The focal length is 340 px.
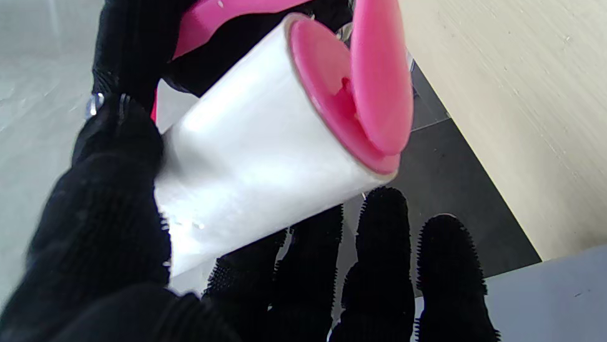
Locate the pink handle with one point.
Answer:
(379, 50)

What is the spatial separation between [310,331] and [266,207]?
0.047 m

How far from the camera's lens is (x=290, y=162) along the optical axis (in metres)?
0.081

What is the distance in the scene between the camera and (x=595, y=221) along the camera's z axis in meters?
0.315

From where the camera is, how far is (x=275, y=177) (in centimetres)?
8.4

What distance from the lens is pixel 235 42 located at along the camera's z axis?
13.6 centimetres

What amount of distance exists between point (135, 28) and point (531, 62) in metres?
0.321

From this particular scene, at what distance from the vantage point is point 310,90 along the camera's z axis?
0.072 m

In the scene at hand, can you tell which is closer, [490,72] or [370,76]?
[370,76]

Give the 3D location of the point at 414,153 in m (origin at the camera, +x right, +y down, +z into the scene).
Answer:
(0.175, -0.028, 0.565)

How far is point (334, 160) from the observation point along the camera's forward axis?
77 millimetres

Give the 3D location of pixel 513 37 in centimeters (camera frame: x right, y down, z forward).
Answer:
(18.0, -11.5, 31.1)

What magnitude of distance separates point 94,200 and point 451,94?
471 millimetres

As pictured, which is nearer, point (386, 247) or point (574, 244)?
point (386, 247)

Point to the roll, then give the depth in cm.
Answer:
(248, 144), 8.1 cm

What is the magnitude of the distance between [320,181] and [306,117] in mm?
16

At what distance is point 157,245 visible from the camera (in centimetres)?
6.7

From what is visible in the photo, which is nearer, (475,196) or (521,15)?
(521,15)

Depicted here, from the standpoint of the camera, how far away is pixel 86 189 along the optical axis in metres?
0.062
